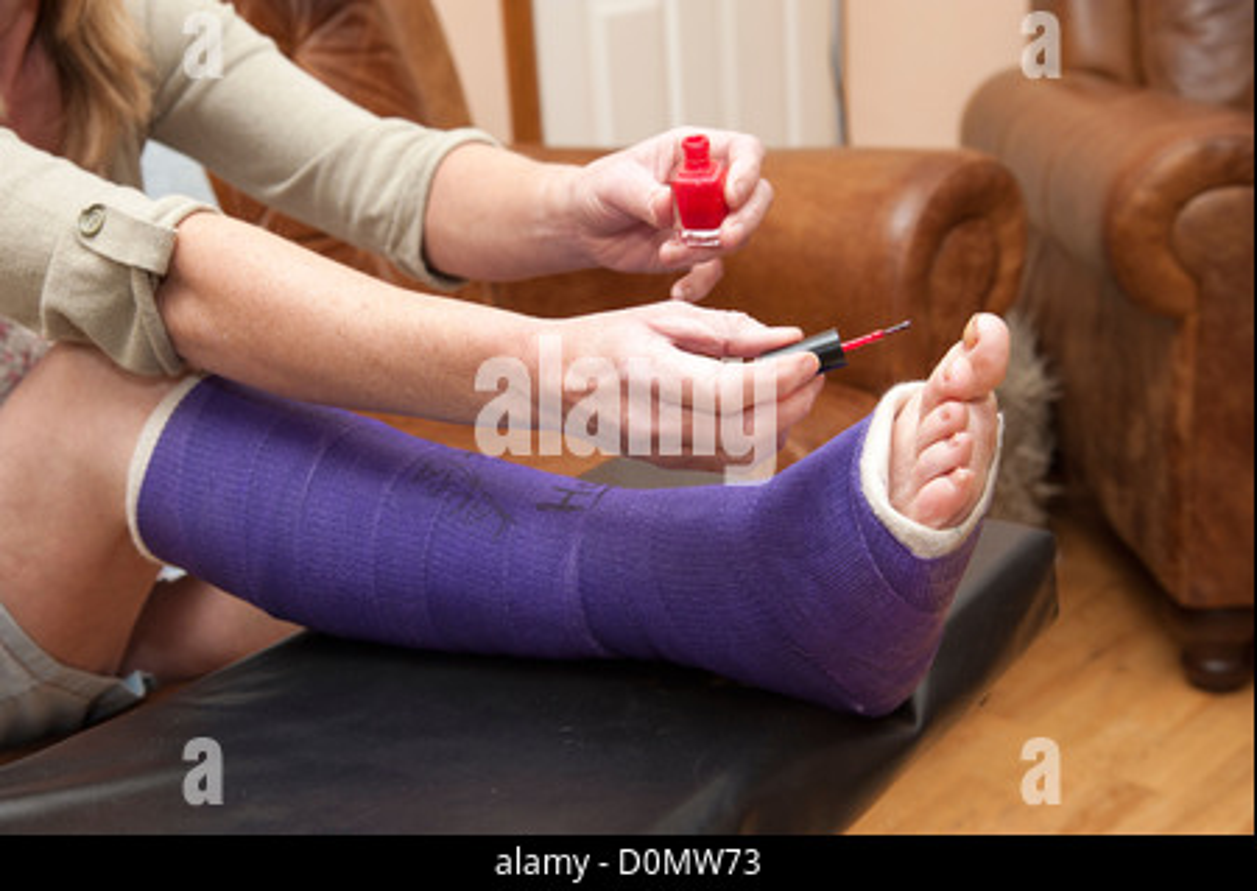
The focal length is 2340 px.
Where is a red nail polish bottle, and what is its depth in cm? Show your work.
Position in the image: (699, 194)
Edge pixels: (696, 138), (702, 247)
Size in pixels = sqrt((702 - 696)^2 + (247 - 138)^2) = 109 px
True size ≈ 5.4 cm
Distance = focal length * true size / size in pixels = 2340 * 5.4 / 109 = 115.9 cm
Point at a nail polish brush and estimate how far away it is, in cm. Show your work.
Position in the image: (839, 344)
Edge pixels: (763, 356), (912, 325)
Size in pixels = sqrt((912 - 763)^2 + (356 - 325)^2) = 152 px
True size ≈ 6.8 cm
Distance = focal length * true size / size in pixels = 2340 * 6.8 / 152 = 104.7 cm
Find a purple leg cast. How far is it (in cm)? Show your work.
Position in the image: (543, 548)
Edge pixels: (141, 490), (937, 615)
Size in pixels = sqrt((937 - 141)^2 + (615 - 490)^2) = 806 px
True size ≈ 40.2 cm
Distance = focal length * true size / size in pixels = 2340 * 40.2 / 806 = 116.7 cm
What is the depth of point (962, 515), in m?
1.043
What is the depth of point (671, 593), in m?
1.140
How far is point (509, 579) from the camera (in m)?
1.163
